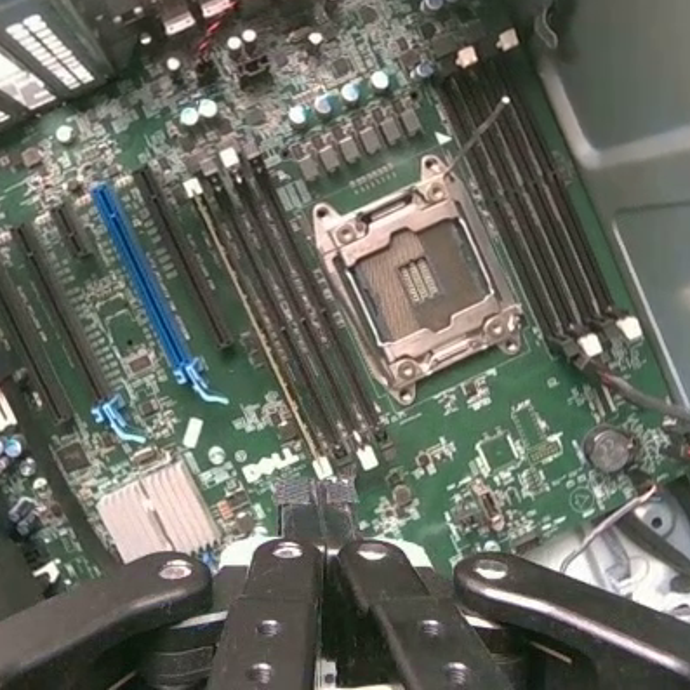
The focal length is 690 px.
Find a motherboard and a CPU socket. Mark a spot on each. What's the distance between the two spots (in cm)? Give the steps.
Motherboard: at (306, 251), depth ≈ 32.2 cm
CPU socket: at (411, 263), depth ≈ 32.3 cm
Difference in the image plane ≈ 4.9 cm
Depth difference = 32.3 − 32.2 = 0.1 cm
Straight-line distance = √(difference in the image plane² + depth difference²) = √(4.9² + 0.1²) = 4.9 cm
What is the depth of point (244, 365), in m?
0.32
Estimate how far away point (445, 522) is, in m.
0.33
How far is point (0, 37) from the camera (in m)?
0.23
